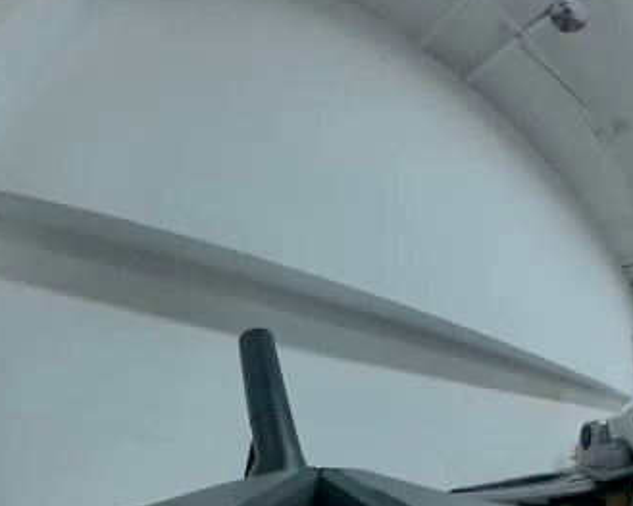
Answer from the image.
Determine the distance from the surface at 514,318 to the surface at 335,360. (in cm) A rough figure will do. About 76 cm.
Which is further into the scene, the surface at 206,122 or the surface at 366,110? Farther: the surface at 366,110
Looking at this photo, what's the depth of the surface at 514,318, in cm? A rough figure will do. 99 cm, roughly.
